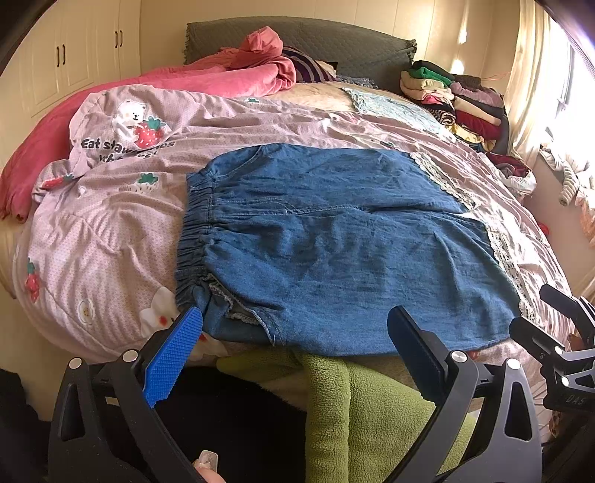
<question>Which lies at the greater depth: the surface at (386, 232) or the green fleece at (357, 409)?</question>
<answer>surface at (386, 232)</answer>
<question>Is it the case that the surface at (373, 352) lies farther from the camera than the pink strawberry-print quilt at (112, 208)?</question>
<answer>no</answer>
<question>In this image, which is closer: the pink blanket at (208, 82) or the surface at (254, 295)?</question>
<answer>surface at (254, 295)</answer>
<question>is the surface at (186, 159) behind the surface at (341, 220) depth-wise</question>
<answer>yes</answer>
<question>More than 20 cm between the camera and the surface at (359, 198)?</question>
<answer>yes</answer>
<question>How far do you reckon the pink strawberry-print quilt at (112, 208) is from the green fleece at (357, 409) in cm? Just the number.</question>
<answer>37.7</answer>
